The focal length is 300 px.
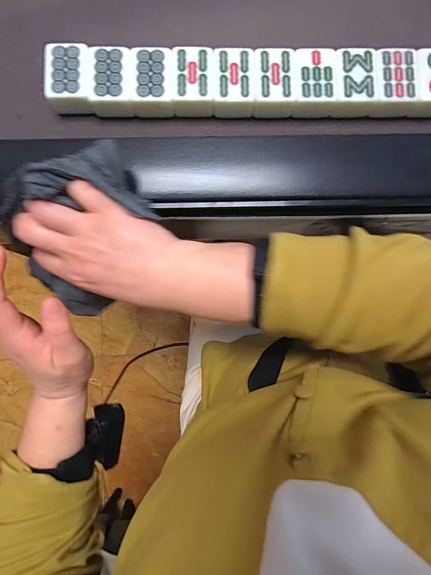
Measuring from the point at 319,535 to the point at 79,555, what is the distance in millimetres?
278

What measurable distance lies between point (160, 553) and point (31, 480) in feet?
0.492

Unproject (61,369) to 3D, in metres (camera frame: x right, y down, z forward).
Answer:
(-0.131, 0.070, 0.258)

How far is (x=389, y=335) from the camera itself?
0.641ft

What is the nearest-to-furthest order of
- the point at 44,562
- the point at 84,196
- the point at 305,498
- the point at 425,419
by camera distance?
1. the point at 305,498
2. the point at 425,419
3. the point at 84,196
4. the point at 44,562

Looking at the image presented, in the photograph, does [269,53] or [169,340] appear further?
[169,340]

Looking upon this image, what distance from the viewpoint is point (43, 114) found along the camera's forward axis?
29.0cm

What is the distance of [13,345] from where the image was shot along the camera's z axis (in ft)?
0.789

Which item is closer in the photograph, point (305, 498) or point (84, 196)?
point (305, 498)

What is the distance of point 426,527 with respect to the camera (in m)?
0.128

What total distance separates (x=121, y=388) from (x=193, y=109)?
0.906m

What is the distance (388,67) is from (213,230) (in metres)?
0.299

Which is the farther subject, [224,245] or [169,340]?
[169,340]

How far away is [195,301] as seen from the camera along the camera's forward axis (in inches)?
9.14

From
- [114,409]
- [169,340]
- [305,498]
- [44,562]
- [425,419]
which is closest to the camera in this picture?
[305,498]

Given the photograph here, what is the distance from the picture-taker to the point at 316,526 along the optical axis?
0.128m

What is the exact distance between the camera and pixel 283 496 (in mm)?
138

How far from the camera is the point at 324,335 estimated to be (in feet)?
0.684

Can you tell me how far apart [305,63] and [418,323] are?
232 mm

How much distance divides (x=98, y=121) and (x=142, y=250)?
14.2cm

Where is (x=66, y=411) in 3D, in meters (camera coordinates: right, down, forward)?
(-0.140, 0.117, 0.285)

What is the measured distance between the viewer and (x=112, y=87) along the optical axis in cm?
25.8

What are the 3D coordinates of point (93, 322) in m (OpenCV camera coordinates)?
(-0.400, 0.114, 0.994)
